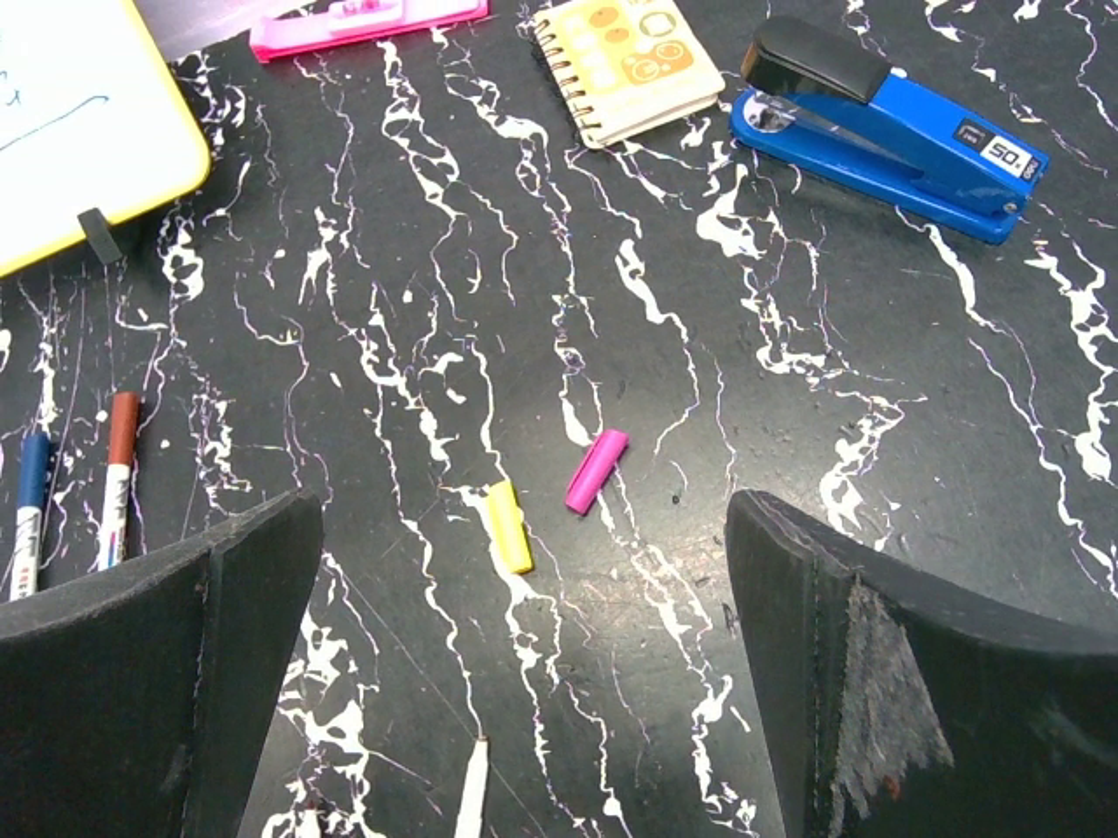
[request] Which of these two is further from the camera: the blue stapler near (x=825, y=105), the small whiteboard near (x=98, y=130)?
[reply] small whiteboard
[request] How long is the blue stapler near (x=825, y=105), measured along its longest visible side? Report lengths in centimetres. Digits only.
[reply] 14.1
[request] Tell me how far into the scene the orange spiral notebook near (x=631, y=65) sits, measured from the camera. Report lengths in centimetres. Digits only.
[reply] 38.8
